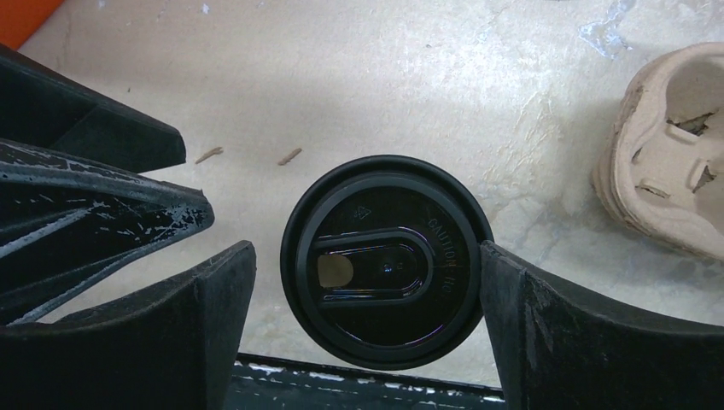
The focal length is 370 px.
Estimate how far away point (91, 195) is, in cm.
9.8
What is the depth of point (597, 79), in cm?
24.8
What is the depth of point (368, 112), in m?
0.250
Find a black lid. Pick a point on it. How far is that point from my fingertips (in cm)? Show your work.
Where the fingertips would meet: pixel (364, 249), depth ≈ 15.0 cm
Black lid: pixel (388, 226), depth ≈ 14.2 cm
Ahead = object depth − fingertip depth = 14.2 − 15.0 = -0.8 cm
Right of the fingertips ≈ 0.9 cm
Down from the fingertips ≈ -0.9 cm
Straight-line distance = √(ahead² + right² + down²) = √((-0.8)² + 0.9² + (-0.9)²) = 1.5 cm
